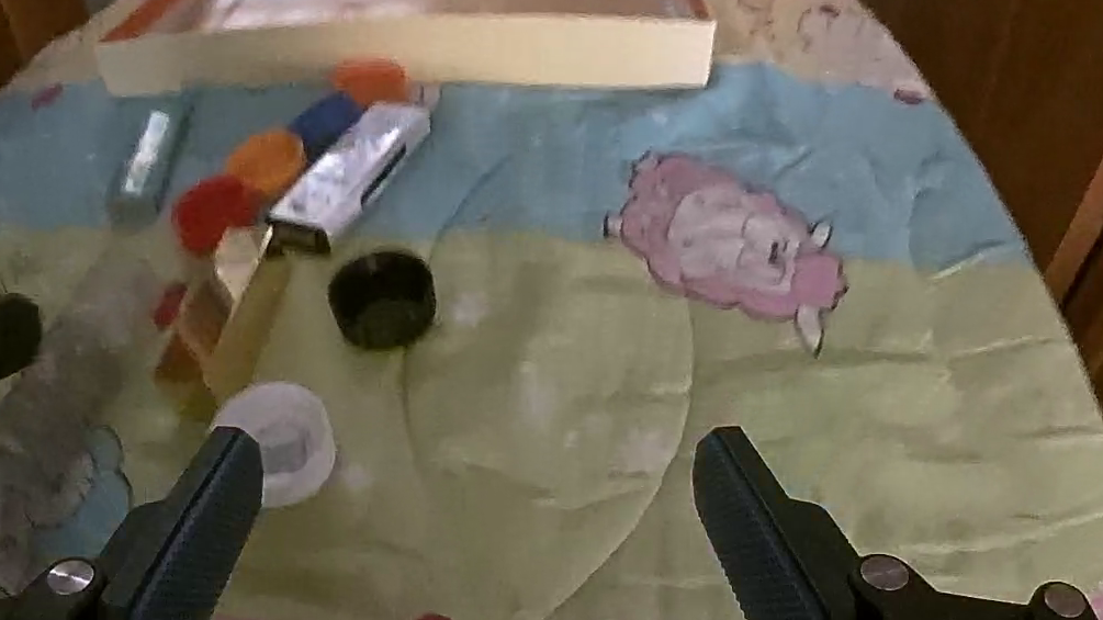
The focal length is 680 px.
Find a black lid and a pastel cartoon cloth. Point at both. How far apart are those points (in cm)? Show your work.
Black lid: pixel (382, 297), depth ≈ 19.0 cm
Pastel cartoon cloth: pixel (715, 381), depth ≈ 17.1 cm
Difference in the image plane ≈ 9.3 cm
Depth difference = 19.0 − 17.1 = 1.9 cm
Distance = √(difference in the image plane² + depth difference²) = √(9.3² + 1.9²) = 9.5 cm
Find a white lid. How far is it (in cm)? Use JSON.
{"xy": [278, 440], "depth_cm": 15.6}
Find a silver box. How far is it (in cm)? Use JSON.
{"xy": [355, 167], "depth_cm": 23.2}
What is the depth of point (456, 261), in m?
0.21
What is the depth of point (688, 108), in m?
0.27
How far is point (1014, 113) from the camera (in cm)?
52.4
